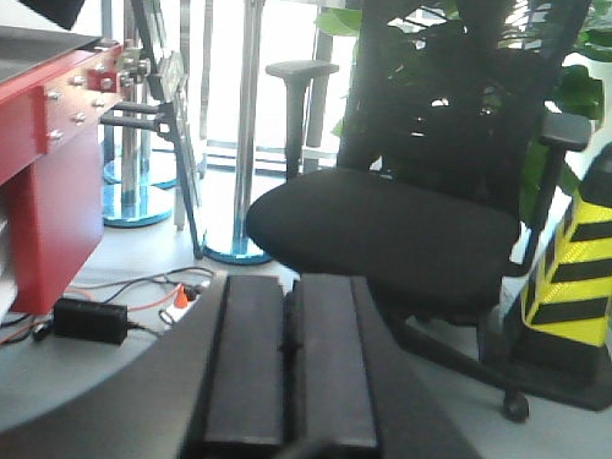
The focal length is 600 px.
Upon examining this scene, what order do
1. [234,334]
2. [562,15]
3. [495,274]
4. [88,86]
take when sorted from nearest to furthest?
[234,334] → [88,86] → [495,274] → [562,15]

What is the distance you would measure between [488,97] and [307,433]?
4.534 feet

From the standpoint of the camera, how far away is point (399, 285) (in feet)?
3.385

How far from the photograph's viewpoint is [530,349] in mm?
1540

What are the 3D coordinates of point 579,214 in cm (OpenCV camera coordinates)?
(61.3, -3.5, 140.2)

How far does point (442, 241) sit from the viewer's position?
1.165 m

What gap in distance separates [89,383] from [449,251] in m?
0.841

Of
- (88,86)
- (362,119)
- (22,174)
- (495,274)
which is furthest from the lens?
(362,119)

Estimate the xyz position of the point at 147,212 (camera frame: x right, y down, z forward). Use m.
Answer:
(-0.559, -0.060, 2.114)

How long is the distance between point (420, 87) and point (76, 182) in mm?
831

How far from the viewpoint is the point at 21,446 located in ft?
0.208

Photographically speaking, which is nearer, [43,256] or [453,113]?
[43,256]

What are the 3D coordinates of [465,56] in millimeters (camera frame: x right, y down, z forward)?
(361, -392, 1372)

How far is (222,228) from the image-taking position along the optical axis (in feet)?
6.757

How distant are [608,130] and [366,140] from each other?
85.7 centimetres

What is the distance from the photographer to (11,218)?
77.9 centimetres

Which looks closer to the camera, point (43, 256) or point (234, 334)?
point (234, 334)

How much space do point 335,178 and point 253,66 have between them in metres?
0.502

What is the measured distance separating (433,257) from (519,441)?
1.713ft

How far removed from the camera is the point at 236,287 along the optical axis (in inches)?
4.34

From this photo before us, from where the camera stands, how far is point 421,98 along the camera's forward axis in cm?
140.8

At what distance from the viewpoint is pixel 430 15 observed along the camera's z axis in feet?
4.519

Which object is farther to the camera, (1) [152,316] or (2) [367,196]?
(1) [152,316]
